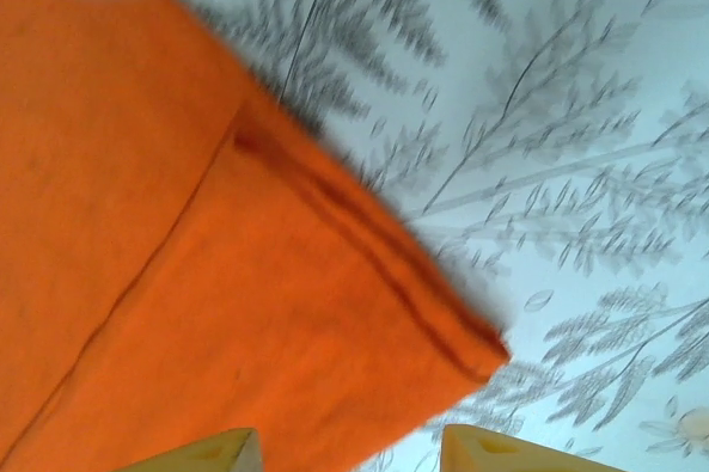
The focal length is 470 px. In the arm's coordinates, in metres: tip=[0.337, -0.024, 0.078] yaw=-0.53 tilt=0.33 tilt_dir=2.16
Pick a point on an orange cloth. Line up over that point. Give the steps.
Orange cloth: at (181, 276)
Spot straight below the gripper: (406, 321)
Error right in the image ≈ -0.082 m
Error up in the image ≈ 0.010 m
Image right, in the arm's axes = (cos(yaw), sin(yaw)) = (cos(-0.53), sin(-0.53)) = (0.863, -0.506)
Image up, in the arm's axes = (-sin(yaw), cos(yaw)) = (0.506, 0.863)
Move = error right · image right + error up · image up = -0.082 · (0.863, -0.506) + 0.010 · (0.506, 0.863) = (-0.066, 0.050) m
New position = tip + move = (0.337, -0.024) + (-0.066, 0.050) = (0.271, 0.026) m
Distance to move = √((-0.066)² + 0.050²) = 0.083 m
Already lined up (within 0.02 m)? 0.083 ≥ 0.02, so no
